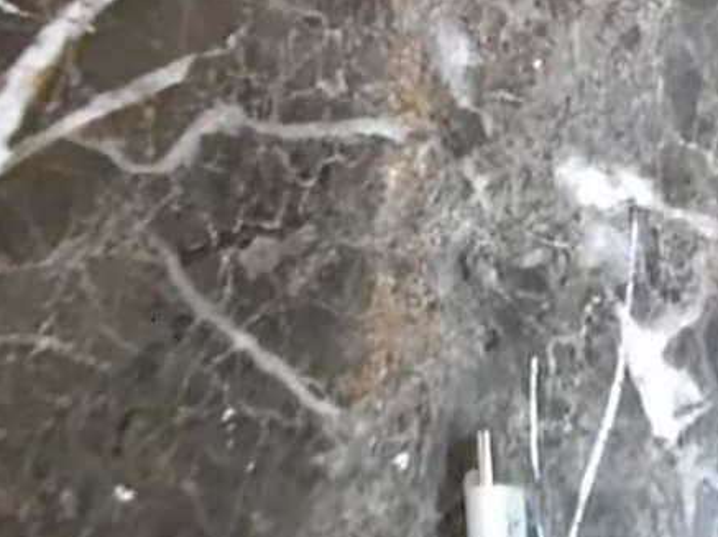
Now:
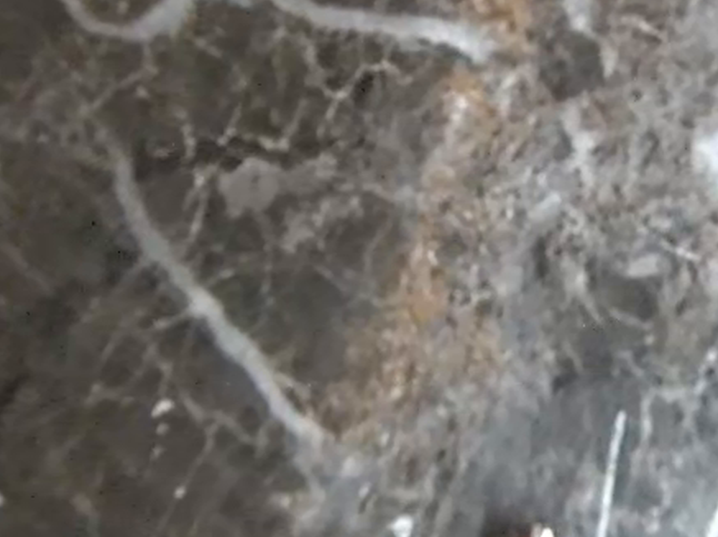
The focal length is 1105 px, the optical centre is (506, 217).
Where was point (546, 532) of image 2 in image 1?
[486, 434]
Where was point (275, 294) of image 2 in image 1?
[290, 325]
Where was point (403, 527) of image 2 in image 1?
[402, 460]
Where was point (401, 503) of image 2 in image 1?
[398, 445]
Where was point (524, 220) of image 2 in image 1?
[448, 243]
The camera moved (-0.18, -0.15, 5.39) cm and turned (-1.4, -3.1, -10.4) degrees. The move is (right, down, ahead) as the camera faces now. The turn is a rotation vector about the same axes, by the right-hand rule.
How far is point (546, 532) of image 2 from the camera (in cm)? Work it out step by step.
Match in image 1: (486, 434)
Lens distortion: small, but non-square pixels can throw off triangulation
Estimated depth ≈ 10.7 cm
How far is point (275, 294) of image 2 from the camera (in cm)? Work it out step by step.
Match in image 1: (290, 325)
Lens distortion: small
With the camera's turn undone = (290, 325) rotated by (1.4, 3.1, 10.4) degrees = (338, 262)
Disparity in x = 338 − 275 = 63 px
Pixels from centre = 338 − 506 = -168 px
Depth = (focal length × move right − pixels from centre × move ahead) / disparity = (1105 × (-0.18) − (-168) × 5.39) / 63 = (-198.9 − (-905.52)) / 63 = 706.62 / 63 = 11.2 cm
